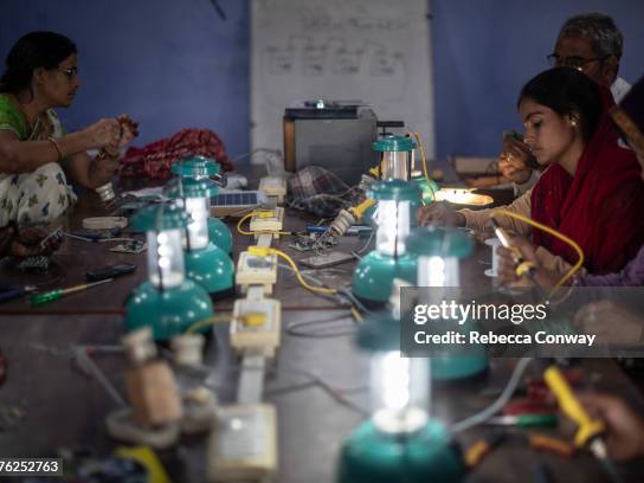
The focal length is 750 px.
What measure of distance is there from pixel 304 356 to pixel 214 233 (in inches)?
28.2

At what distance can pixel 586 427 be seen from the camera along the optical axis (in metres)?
1.08

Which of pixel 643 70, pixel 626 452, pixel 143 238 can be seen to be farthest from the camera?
pixel 643 70

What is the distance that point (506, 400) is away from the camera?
4.04 ft

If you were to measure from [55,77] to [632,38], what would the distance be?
3263 millimetres

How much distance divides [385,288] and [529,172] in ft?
4.82

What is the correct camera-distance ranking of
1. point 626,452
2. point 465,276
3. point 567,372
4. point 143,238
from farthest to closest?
point 143,238, point 465,276, point 567,372, point 626,452

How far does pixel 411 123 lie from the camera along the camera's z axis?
4550 mm

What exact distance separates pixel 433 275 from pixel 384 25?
327 centimetres

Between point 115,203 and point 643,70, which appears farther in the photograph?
point 643,70

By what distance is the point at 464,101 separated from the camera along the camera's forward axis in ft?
15.0

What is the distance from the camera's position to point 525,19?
4.39 m

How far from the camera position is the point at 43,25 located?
445 centimetres

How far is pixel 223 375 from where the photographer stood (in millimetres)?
1368

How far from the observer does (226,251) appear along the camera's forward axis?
2107mm

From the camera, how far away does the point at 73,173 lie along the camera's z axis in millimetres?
3183

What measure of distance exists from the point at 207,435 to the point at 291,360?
0.31 meters

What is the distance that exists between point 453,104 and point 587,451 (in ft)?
12.1

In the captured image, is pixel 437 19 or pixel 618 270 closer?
pixel 618 270

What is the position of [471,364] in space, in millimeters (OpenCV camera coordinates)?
(262, 215, 1310)

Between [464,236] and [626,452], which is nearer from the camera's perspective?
[626,452]

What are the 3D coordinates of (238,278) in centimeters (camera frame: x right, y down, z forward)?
(-20, 9, 183)

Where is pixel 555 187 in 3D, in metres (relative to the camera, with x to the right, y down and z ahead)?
(0.72, -0.16, 2.28)
